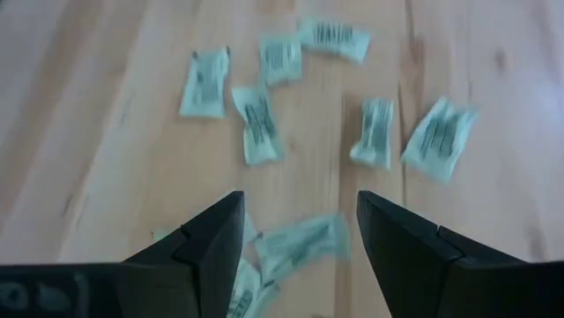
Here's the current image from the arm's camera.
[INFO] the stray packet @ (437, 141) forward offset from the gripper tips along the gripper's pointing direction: 96 millimeters.
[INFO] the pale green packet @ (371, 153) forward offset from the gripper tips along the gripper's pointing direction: 88 millimeters.
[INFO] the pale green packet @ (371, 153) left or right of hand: Right.
